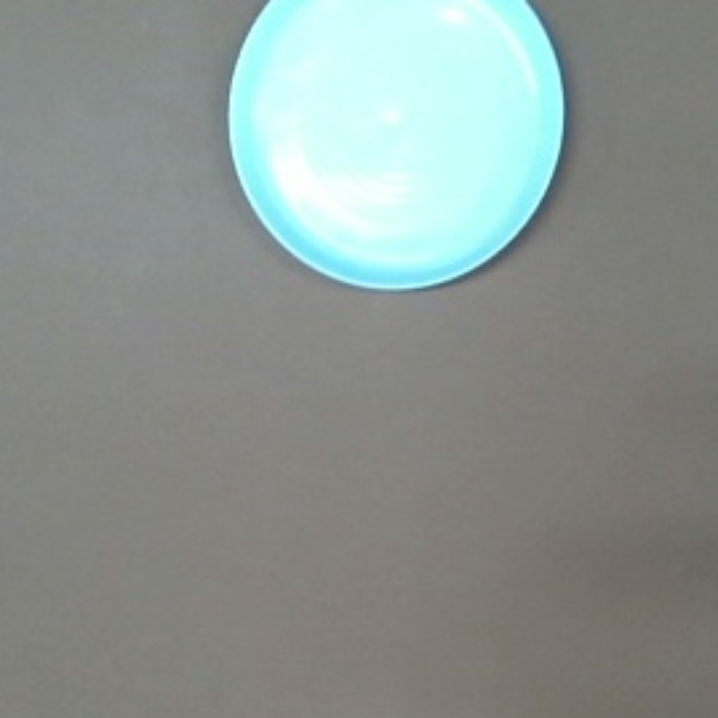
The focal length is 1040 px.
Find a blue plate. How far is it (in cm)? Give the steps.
Location: (396, 105)
Opposite edges: (230, 114), (561, 114)
Span in pixels = 561 - 230 = 331 px
Physical span ~ 18.3 cm
Depth = focal length * physical span / span in pixels = 1040 * 18.3 / 331 = 57.5 cm
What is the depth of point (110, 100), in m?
0.597
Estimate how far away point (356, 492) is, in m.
0.627
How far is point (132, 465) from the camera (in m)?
0.638
